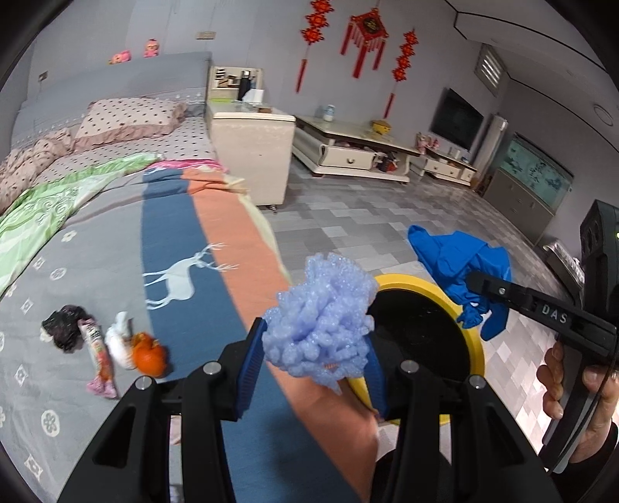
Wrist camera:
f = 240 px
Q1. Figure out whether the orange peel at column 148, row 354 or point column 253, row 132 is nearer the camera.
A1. the orange peel at column 148, row 354

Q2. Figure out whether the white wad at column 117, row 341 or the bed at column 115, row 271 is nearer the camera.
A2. the white wad

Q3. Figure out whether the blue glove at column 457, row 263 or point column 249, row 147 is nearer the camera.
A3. the blue glove at column 457, row 263

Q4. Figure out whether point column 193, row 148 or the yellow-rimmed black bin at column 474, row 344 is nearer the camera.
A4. the yellow-rimmed black bin at column 474, row 344

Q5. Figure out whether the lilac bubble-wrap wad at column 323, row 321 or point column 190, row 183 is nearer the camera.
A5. the lilac bubble-wrap wad at column 323, row 321

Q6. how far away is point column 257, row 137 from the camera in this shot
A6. 112 centimeters

